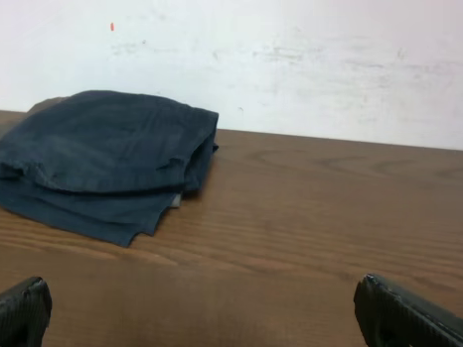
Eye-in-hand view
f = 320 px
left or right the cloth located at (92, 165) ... left
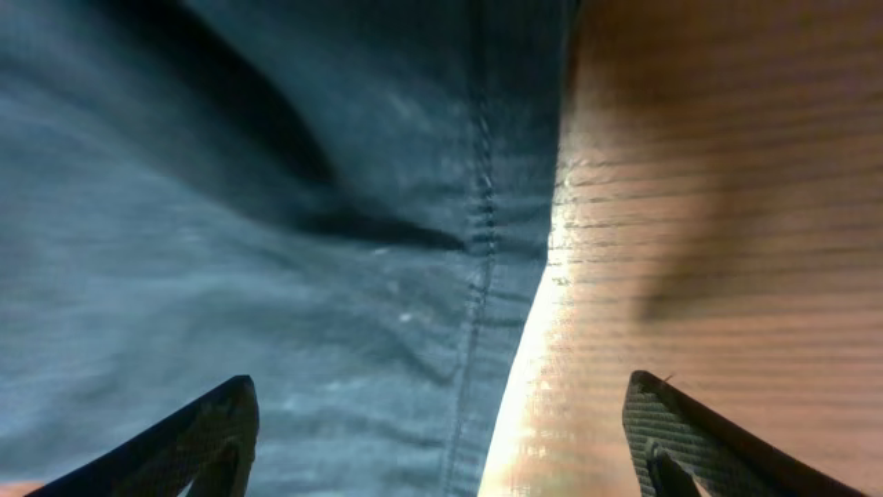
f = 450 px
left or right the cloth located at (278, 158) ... left
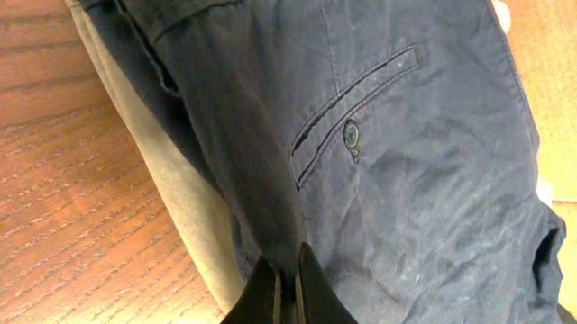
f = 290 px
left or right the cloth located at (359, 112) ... right
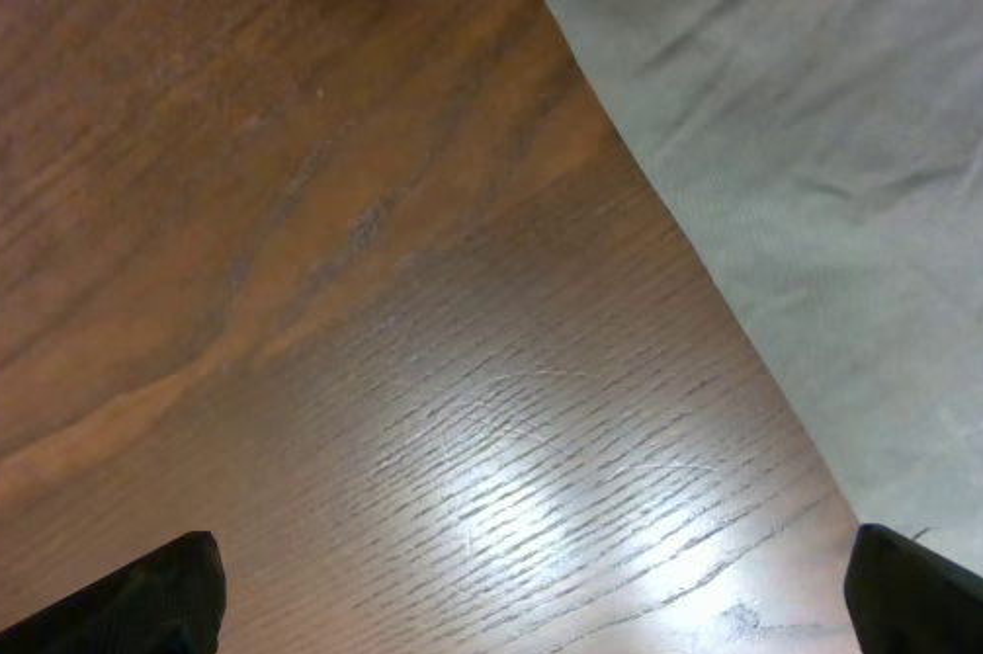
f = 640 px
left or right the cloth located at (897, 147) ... right
